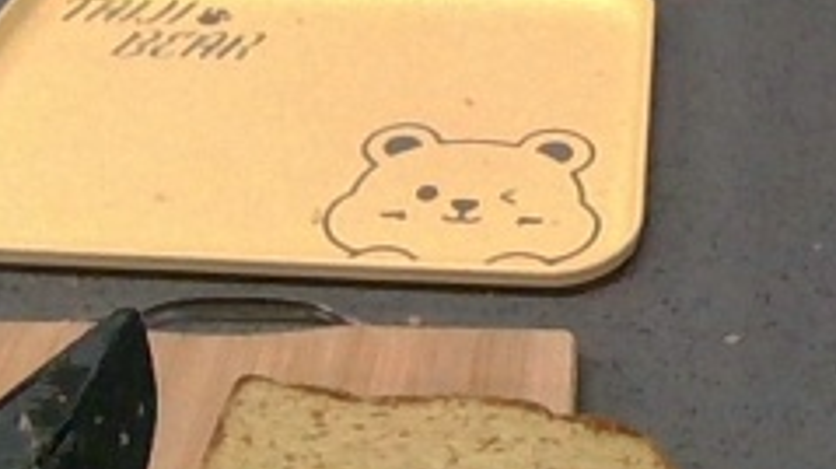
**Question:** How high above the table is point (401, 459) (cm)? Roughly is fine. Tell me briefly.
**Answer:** It's 3 cm up.

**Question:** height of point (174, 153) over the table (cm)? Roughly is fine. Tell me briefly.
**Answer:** It's 0 cm up.

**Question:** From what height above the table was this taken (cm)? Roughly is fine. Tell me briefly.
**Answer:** It's 34 cm up.

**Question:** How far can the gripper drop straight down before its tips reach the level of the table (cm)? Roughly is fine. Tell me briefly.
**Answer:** The drop is 27 cm.

